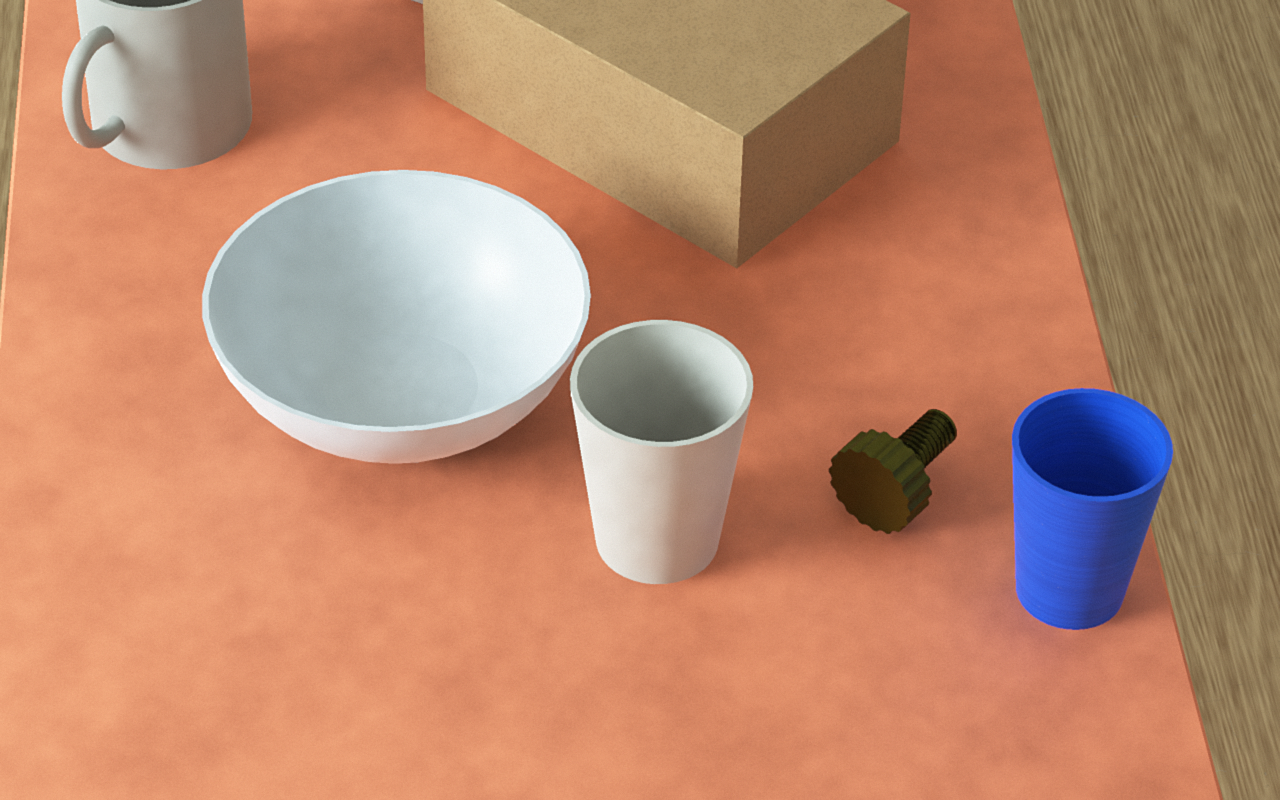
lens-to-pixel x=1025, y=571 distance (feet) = 5.1
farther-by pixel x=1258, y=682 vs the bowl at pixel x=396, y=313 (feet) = 3.1
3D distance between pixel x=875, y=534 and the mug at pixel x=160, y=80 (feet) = 1.5
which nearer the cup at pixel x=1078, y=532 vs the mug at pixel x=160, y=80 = cup
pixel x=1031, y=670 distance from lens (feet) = 5.0
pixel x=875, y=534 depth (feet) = 5.2
